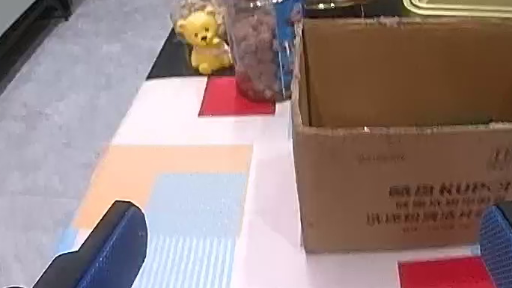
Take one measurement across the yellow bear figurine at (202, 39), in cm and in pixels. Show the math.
Actual span ≈ 8.6 cm
Opposite edges: (192, 13), (215, 71)
Apparent span = √((215 - 192)² + (71 - 13)²) = 62 px
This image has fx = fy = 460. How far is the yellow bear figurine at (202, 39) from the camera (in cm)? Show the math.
Depth = focal length · actual span / apparent span = 460 · 8.6 / 62 = 63.8 cm
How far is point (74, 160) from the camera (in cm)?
106.6
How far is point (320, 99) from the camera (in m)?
0.46
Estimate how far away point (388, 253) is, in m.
0.39
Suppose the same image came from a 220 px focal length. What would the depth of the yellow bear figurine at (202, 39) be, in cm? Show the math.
Depth = focal length · actual span / apparent span = 220 · 8.6 / 62 = 30.5 cm
